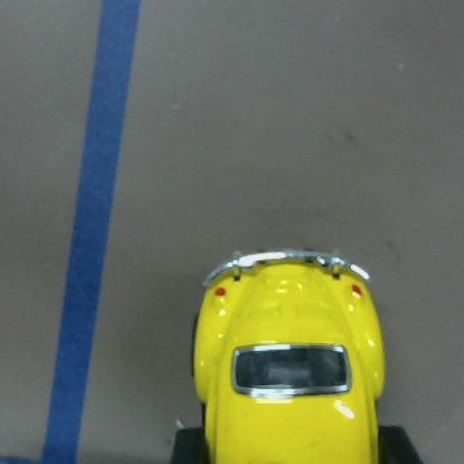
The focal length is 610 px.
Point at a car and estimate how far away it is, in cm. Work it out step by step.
Pixel: (287, 348)
Endpoints: (203, 404), (375, 404)
Size in the image = 375 - 203 = 172 px
Physical size ~ 3.9 cm
Distance = focal length * physical size / size in the image = 610 * 3.9 / 172 = 13.8 cm
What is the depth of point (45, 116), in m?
0.17
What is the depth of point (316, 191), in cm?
16.8
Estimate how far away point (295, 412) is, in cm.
13.0
